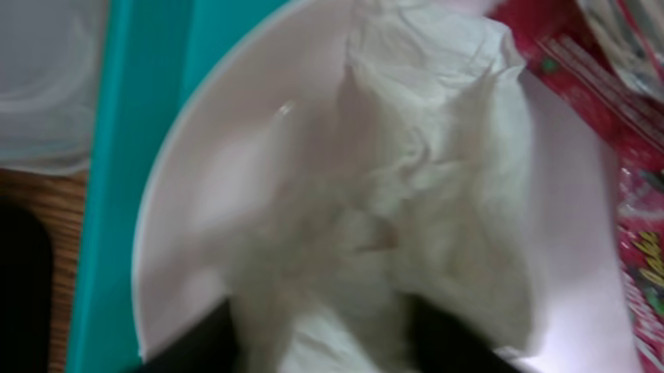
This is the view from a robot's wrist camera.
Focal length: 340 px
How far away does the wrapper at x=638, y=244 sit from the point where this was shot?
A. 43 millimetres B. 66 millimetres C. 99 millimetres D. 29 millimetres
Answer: C.
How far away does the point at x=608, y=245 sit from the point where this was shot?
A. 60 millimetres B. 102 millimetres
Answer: B.
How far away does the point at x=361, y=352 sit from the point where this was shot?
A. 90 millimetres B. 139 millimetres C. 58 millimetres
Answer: A.
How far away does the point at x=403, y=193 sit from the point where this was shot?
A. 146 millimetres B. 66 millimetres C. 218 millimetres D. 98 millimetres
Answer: D.
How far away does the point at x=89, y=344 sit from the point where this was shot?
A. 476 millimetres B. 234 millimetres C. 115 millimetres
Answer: C.
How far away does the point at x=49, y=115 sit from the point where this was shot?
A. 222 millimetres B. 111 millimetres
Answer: B.
